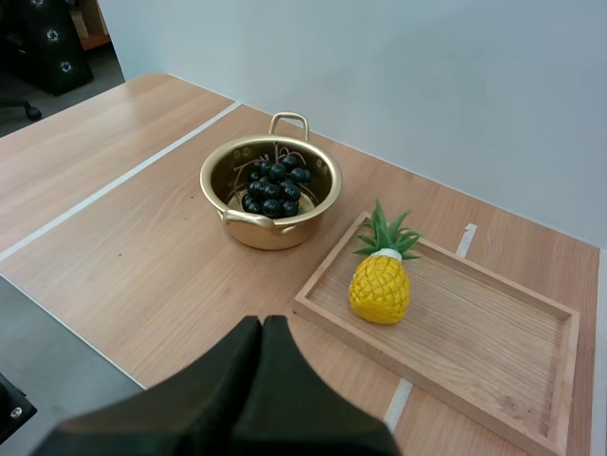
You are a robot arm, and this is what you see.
Which object has the greater depth, the spot at pixel (23, 351) or the spot at pixel (286, 75)? Comparing how far the spot at pixel (23, 351) and the spot at pixel (286, 75) are from the camera, the farther is the spot at pixel (23, 351).
Distance between the spot at pixel (432, 257) and the spot at pixel (286, 75) please
In inches, please. A string stretched from the spot at pixel (432, 257) to the spot at pixel (286, 75) would measure 14.3 inches.
How far does the spot at pixel (362, 120) lie from the point of view of this shot in inches? Looking through the camera, the spot at pixel (362, 120) is about 22.1 inches away.
Depth to the spot at pixel (563, 311), please. In inches, please. The distance from the camera to the spot at pixel (563, 311) is 15.2 inches.
